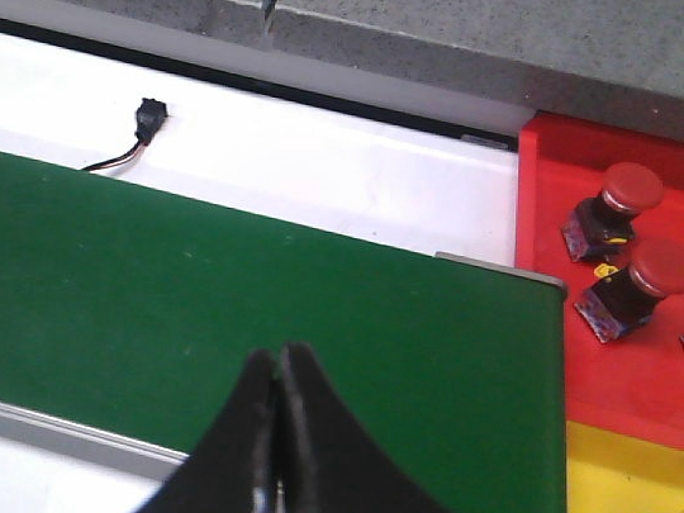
Align with the red button near <631, 184>: left or right? Use a full sentence.
=> For alignment with the red button near <631, 184>, the direction of travel is right.
Is the red plastic tray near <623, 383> positioned to the left or right of the gripper in this frame? Use a full sentence.
=> Measured against the claw, the red plastic tray lies right.
How much reach is still needed along the approach axis to get level with the red button near <631, 184>? Use mm. A rough figure will do. Use a full sentence.
=> Along the tool axis, the red button near <631, 184> sits beyond the tool tip by 279mm.
From where this photo was taken, how far away is the red plastic tray? Use mm. A rough figure will do. Use a full sentence.
=> The distance from the camera to the red plastic tray comes out to 393mm.
